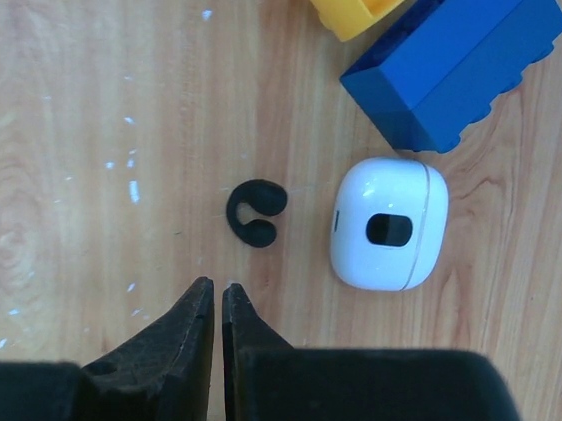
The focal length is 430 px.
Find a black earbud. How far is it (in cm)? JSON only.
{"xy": [261, 194], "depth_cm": 16.8}
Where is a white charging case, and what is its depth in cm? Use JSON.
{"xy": [390, 212], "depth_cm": 16.1}
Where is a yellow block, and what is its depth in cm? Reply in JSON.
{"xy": [355, 19], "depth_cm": 12.7}
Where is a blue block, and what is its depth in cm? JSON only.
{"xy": [452, 55], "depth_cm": 14.4}
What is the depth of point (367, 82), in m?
0.154
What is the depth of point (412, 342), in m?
0.205
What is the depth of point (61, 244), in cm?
16.4
